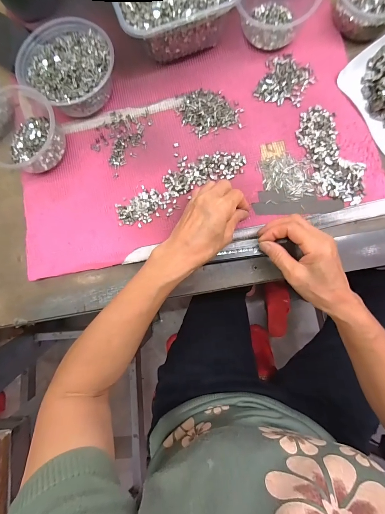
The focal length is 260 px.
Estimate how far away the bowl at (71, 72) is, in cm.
39.0
